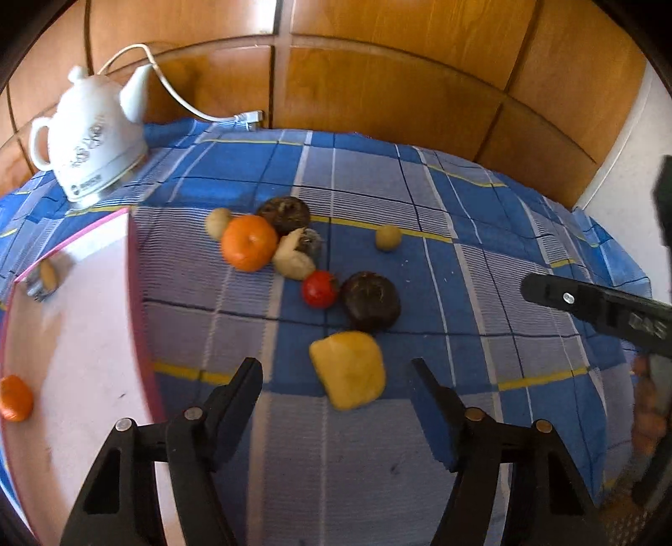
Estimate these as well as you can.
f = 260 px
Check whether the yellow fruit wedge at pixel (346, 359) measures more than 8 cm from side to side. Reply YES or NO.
NO
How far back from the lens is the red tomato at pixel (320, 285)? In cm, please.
about 17.0 cm
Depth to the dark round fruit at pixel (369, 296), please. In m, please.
about 0.171 m
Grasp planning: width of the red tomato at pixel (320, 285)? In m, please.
about 0.025 m
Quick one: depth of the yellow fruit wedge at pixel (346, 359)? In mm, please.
about 139 mm
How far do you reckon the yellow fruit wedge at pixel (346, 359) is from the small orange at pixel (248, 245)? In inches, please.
about 3.9 in
